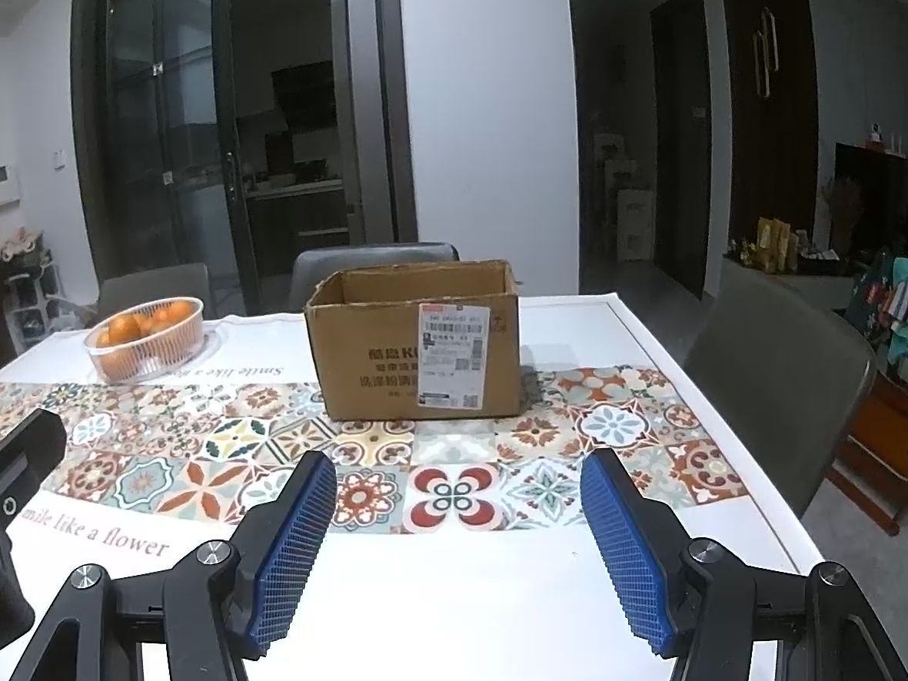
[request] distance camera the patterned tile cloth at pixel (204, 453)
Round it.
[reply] 50 cm
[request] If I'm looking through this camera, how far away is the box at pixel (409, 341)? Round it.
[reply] 51 cm
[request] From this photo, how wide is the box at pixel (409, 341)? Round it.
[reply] 23 cm
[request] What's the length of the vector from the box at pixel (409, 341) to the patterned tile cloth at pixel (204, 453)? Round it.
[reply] 29 cm
